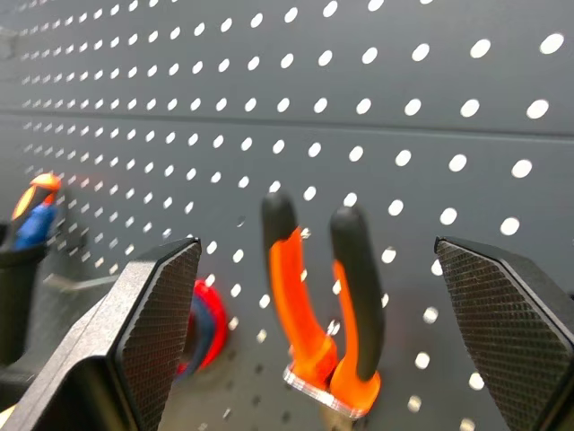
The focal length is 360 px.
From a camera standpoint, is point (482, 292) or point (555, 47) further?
point (555, 47)

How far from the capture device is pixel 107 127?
29.3 centimetres

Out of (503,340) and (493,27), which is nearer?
(503,340)

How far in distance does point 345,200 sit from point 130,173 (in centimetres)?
18.4

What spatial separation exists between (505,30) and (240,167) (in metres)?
0.15

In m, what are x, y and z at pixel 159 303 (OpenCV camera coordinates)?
(-0.026, 0.018, 0.073)

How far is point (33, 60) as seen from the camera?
0.36 meters

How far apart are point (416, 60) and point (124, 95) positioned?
0.725 feet

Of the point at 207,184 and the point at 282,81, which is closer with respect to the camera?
the point at 282,81

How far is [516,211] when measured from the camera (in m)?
0.14

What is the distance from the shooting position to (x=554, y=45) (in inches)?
5.33

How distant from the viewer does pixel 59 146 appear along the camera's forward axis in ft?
1.12

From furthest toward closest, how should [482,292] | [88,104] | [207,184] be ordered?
[88,104]
[207,184]
[482,292]

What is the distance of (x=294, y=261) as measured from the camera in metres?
0.14

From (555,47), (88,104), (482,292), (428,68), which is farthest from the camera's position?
(88,104)

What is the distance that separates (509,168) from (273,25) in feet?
0.47

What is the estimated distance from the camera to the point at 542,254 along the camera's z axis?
13.9cm

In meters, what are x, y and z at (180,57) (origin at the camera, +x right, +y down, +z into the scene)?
(-0.070, -0.109, 0.239)

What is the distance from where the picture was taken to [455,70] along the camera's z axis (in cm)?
15.3

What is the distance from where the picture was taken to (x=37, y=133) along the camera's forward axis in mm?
366

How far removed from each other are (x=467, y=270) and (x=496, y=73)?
102 mm

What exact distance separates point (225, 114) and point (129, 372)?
186 millimetres

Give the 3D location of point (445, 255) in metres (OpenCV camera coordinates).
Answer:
(0.047, 0.011, 0.101)
